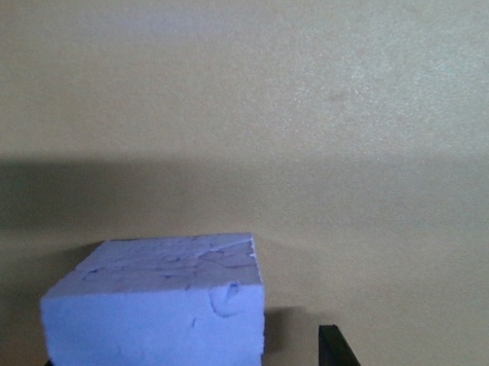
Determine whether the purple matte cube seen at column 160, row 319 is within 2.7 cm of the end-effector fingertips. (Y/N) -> N
